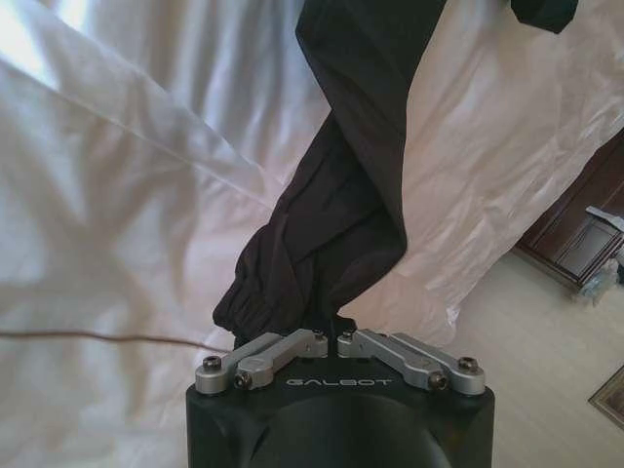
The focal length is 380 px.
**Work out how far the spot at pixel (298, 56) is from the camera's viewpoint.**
34.7 centimetres, roughly.

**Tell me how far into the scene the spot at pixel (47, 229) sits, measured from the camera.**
The spot at pixel (47, 229) sits about 26.2 centimetres away.

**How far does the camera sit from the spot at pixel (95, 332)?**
Estimated at 32.6 centimetres.

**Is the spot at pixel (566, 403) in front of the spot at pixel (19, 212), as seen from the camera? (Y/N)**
N

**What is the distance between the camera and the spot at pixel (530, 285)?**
That's 315.1 centimetres.

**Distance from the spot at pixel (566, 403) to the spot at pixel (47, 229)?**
It's about 361.4 centimetres.

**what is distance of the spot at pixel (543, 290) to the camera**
Looks like 309.8 centimetres.

